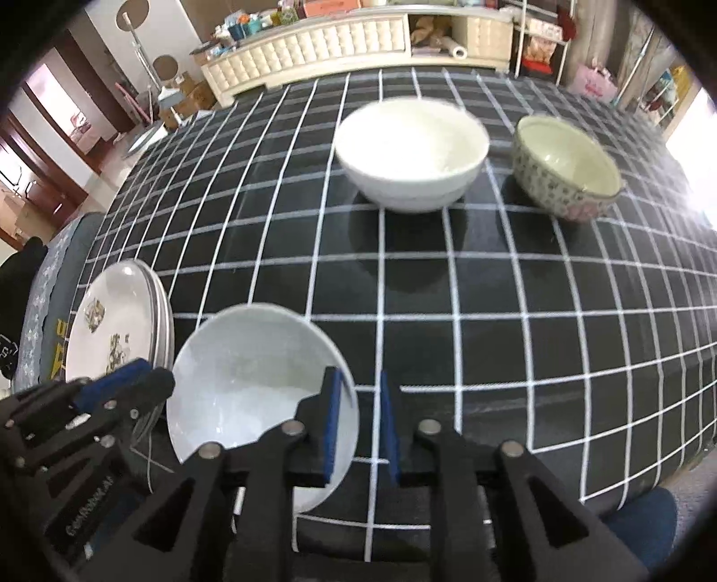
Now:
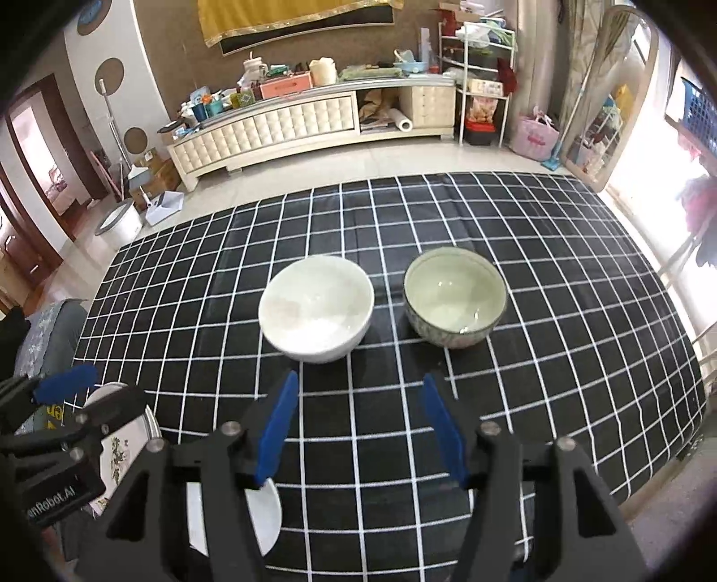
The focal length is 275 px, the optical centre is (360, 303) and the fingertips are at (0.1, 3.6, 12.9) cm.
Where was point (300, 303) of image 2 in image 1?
[387, 136]
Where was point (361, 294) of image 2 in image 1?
[465, 139]
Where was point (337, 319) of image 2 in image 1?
[436, 159]
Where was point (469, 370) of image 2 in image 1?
[581, 252]
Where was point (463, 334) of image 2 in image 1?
[591, 195]
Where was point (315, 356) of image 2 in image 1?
[410, 191]
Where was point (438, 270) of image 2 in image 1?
[539, 140]
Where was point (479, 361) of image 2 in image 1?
[590, 246]
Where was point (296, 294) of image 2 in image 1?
[382, 129]
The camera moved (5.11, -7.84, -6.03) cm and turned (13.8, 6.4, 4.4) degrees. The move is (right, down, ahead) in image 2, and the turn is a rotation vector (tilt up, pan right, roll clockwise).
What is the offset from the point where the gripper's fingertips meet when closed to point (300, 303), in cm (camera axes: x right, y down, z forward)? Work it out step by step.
Match in image 1: (387, 136)
Lens distortion: too large to triangulate
Depth by eye ≈ 28.7 cm
Right of the camera ≈ -6.4 cm
Down from the camera ≈ -0.1 cm
From the fingertips = (right, down, depth) − fingertips = (-6.4, -0.1, 28.7) − (0.1, 3.6, 12.9) = (-6.5, -3.7, 15.8) cm
If I closed now, would that point be between the fingertips? no
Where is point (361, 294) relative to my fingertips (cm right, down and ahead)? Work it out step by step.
Match in image 1: (465, 139)
Lens distortion: too large to triangulate
Depth by eye ≈ 27.0 cm
Right of the camera = (x − centre x) × depth / focal length = (361 − 360) × 27.0 / 275 = 0.1 cm
Down from the camera = (y − centre y) × depth / focal length = (294 − 303) × 27.0 / 275 = -0.9 cm
From the fingertips = (right, down, depth) − fingertips = (0.1, -0.9, 27.0) − (0.1, 3.6, 12.9) = (0.0, -4.5, 14.1) cm
If I closed now, would that point be between the fingertips? no
